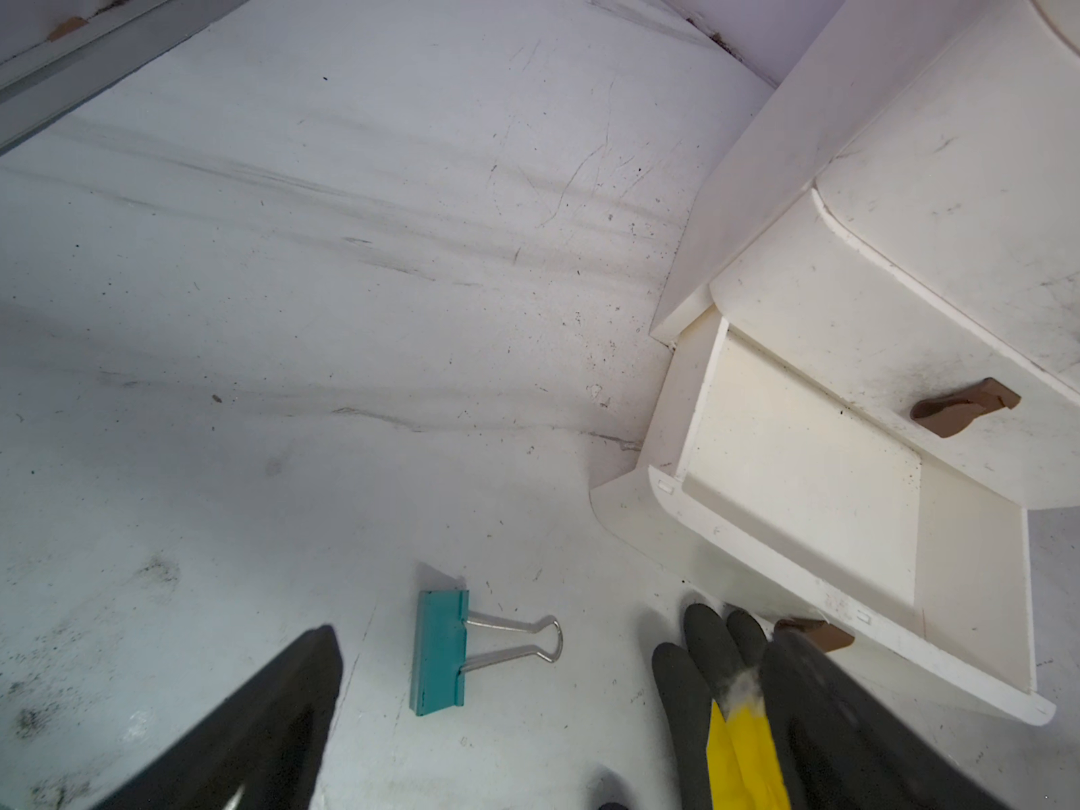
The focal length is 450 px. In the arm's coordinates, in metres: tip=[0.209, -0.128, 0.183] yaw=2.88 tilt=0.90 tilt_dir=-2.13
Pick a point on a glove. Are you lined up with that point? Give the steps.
Glove: at (692, 687)
Spot straight below the gripper: (453, 618)
Error right in the image ≈ 0.121 m
Error up in the image ≈ -0.033 m
Image right, in the arm's axes = (cos(yaw), sin(yaw)) = (cos(2.88), sin(2.88)) = (-0.966, 0.259)
Image up, in the arm's axes = (-sin(yaw), cos(yaw)) = (-0.259, -0.966)
Move = error right · image right + error up · image up = 0.121 · (-0.966, 0.259) + (-0.033) · (-0.259, -0.966) = (-0.108, 0.063) m
New position = tip + move = (0.209, -0.128) + (-0.108, 0.063) = (0.101, -0.065) m
Length of the move = √((-0.108)² + 0.063²) = 0.125 m
Lined up (within 0.02 m)? 0.125 ≥ 0.02, so no
